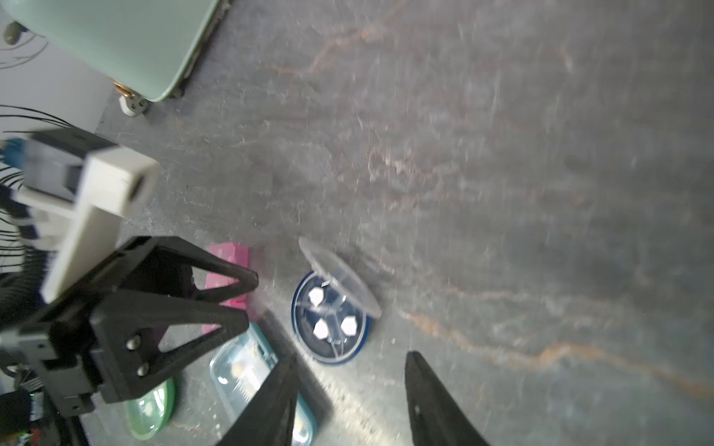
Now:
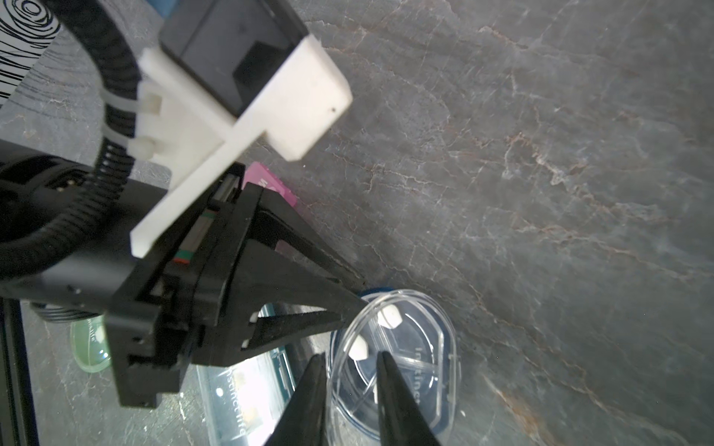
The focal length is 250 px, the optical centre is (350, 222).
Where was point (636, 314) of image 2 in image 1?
[462, 230]
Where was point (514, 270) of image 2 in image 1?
[394, 234]
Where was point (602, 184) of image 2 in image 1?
[423, 161]
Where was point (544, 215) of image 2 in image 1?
[399, 193]
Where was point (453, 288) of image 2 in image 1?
[364, 262]
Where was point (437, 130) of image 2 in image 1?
[326, 167]
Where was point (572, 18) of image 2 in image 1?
[378, 71]
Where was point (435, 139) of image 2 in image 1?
[327, 173]
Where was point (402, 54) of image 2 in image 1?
[293, 128]
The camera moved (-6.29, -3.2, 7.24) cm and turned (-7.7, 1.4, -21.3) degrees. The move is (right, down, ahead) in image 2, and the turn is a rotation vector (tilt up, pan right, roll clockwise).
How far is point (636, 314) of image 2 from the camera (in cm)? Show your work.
Same point in image 1: (462, 230)
Lens distortion: small
Corrected for the turn = (462, 230) rotated by (7.7, -1.4, 21.3) degrees = (450, 236)
Shift in x = 450 − 636 = -186 px
Pixels from centre = 450 − 350 = 100 px
Depth = (focal length × move right − pixels from centre × move ahead) ÷ shift = (250 × (-6.29) − 100 × 7.24) ÷ (-186) = (-1572.5 − 724) ÷ (-186) = -2296.5 ÷ (-186) = 12.3 cm
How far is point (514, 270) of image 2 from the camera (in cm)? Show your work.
Same point in image 1: (394, 234)
Lens distortion: small
Corrected for the turn = (394, 234) rotated by (7.7, -1.4, 21.3) degrees = (387, 215)
Shift in x = 387 − 514 = -127 px
Pixels from centre = 387 − 350 = 37 px
Depth = (focal length × move right − pixels from centre × move ahead) ÷ shift = (250 × (-6.29) − 37 × 7.24) ÷ (-127) = (-1572.5 − 267.88) ÷ (-127) = -1840.38 ÷ (-127) = 14.5 cm
